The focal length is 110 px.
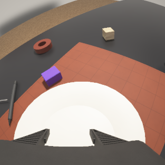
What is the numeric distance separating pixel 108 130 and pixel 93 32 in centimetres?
35.2

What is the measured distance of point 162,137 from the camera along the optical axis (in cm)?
16.6

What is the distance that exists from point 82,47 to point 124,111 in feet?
0.787

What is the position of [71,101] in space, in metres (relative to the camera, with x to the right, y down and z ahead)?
(-0.023, 0.039, 0.234)

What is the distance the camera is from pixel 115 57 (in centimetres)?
30.9

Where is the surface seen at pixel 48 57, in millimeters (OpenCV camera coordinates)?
(-107, -80, 347)

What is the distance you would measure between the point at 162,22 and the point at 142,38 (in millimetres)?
261

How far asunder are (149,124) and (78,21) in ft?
1.675

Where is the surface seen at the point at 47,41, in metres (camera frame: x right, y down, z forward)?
(-0.124, -0.146, 0.377)

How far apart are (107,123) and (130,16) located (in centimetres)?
55.4

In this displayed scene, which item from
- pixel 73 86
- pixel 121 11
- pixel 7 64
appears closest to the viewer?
pixel 73 86

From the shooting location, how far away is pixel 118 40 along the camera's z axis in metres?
0.360

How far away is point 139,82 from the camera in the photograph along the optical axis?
0.249m

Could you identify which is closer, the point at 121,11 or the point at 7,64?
the point at 7,64

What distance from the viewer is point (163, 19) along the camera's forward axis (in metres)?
0.465

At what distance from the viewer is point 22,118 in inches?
8.22

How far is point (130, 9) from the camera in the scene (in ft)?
1.849

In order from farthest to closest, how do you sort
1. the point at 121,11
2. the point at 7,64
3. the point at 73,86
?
1. the point at 121,11
2. the point at 7,64
3. the point at 73,86

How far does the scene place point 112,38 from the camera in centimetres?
36.6

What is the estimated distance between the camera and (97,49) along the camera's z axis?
340 mm

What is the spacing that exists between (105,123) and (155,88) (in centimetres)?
14.6
